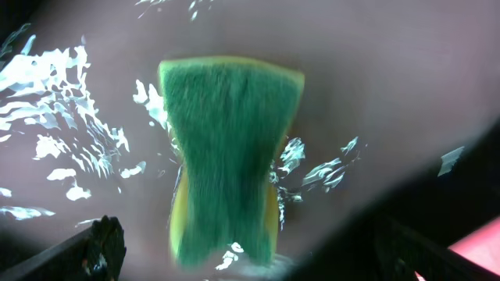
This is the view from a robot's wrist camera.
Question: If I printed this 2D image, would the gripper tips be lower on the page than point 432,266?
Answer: no

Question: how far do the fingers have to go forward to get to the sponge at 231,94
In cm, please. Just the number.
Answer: 1.6

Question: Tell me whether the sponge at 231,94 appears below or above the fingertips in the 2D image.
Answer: above

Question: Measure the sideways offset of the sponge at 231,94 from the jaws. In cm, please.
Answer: left 0.6

